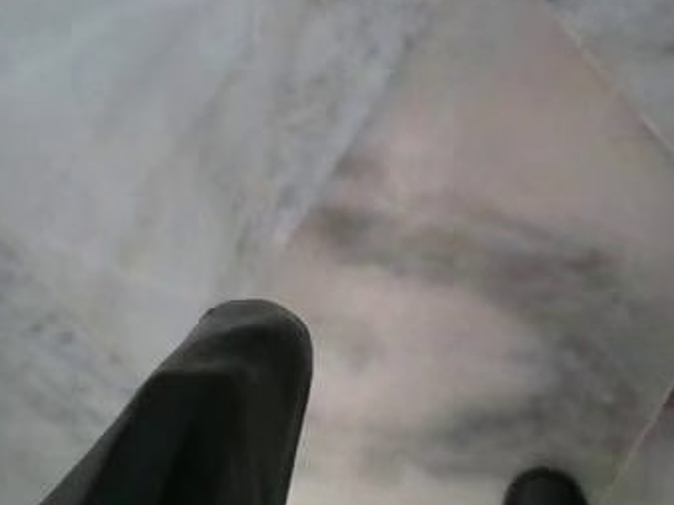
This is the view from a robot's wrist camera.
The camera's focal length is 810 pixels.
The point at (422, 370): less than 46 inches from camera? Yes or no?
yes
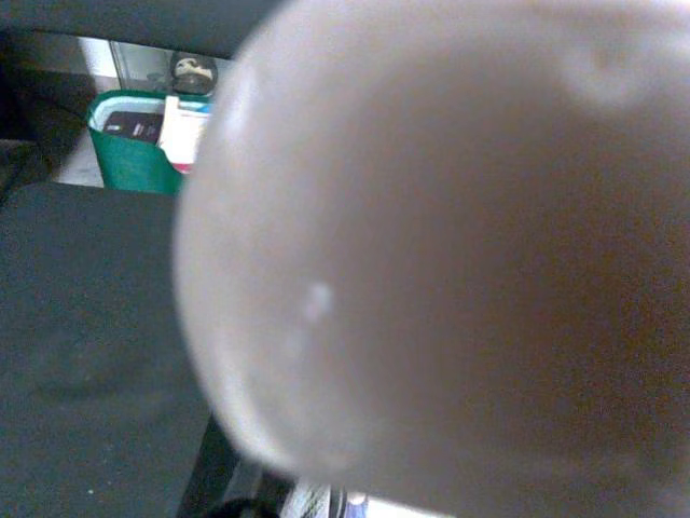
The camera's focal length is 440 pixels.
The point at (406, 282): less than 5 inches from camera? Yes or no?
yes
